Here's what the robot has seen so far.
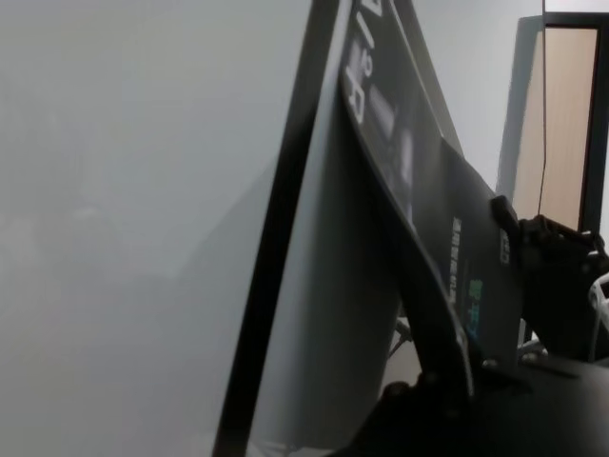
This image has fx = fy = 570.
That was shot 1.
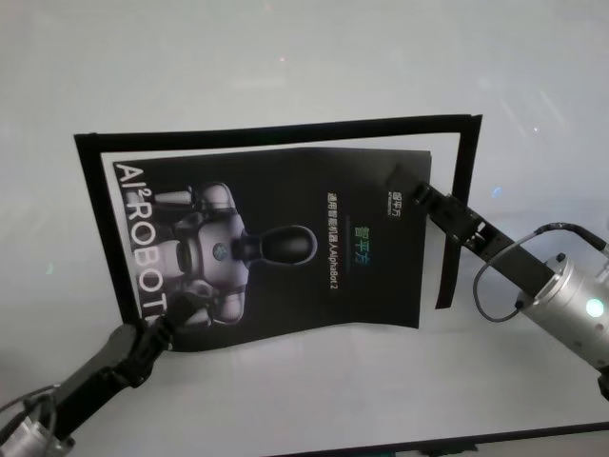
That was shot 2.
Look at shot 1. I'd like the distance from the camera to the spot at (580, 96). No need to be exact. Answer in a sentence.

The distance between the lens and the spot at (580, 96) is 1.7 m.

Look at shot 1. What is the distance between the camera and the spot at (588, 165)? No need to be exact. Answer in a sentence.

The spot at (588, 165) is at a depth of 1.7 m.

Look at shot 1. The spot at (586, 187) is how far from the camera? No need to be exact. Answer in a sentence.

The camera sees the spot at (586, 187) at a depth of 1.7 m.

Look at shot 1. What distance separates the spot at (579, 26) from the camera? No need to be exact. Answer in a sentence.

The range from the camera to the spot at (579, 26) is 1.7 m.

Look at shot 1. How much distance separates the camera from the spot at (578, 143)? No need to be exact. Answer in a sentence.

From where the picture was taken, the spot at (578, 143) is about 1.7 m away.

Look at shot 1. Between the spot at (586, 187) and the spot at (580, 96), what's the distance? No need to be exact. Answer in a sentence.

Going straight from the spot at (586, 187) to the spot at (580, 96) covers 0.3 m.

